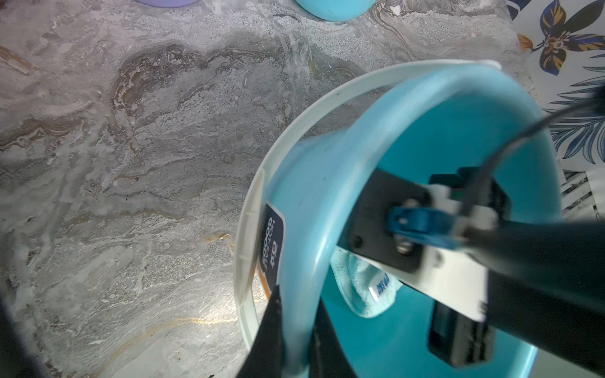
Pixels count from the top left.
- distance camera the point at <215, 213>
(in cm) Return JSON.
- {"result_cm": 24.9}
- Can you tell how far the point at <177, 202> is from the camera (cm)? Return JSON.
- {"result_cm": 23.9}
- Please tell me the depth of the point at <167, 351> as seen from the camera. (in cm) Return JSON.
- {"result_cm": 22.6}
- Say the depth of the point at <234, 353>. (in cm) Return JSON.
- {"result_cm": 24.1}
